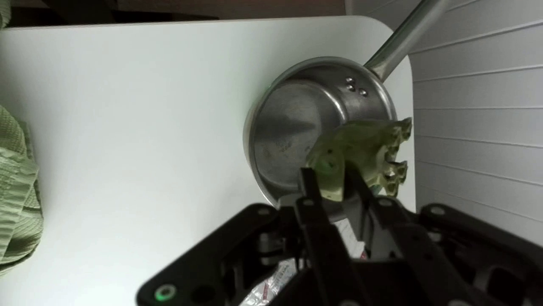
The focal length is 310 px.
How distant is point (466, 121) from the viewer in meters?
0.716

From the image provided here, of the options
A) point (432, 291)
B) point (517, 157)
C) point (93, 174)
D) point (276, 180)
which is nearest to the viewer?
point (432, 291)

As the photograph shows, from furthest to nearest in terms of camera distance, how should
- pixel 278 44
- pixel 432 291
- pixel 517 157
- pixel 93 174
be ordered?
pixel 517 157, pixel 278 44, pixel 93 174, pixel 432 291

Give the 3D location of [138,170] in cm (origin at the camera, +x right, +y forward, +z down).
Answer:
(-13.3, 30.8, 1.5)

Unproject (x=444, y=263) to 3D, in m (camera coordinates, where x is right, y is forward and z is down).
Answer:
(0.047, 0.086, 0.030)

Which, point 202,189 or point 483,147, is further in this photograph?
point 483,147

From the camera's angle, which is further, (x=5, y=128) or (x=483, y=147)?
(x=483, y=147)

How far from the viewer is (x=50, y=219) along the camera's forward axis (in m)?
0.290

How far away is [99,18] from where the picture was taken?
638 mm

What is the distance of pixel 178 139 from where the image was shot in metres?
0.316

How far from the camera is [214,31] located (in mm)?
310

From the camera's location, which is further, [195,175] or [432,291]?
[195,175]

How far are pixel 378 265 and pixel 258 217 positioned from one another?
0.145 feet

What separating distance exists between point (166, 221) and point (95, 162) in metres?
0.089

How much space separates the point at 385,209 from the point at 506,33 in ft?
2.226

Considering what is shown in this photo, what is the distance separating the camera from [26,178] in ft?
0.773

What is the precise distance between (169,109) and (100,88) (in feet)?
0.207

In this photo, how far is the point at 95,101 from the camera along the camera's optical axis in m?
0.287

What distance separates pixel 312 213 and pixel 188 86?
0.766ft

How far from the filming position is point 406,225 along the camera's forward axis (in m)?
0.106

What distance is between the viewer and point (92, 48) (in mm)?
280

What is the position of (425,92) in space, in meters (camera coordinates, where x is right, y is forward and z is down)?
(0.390, 0.799, -0.161)

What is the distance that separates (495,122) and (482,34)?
184 millimetres
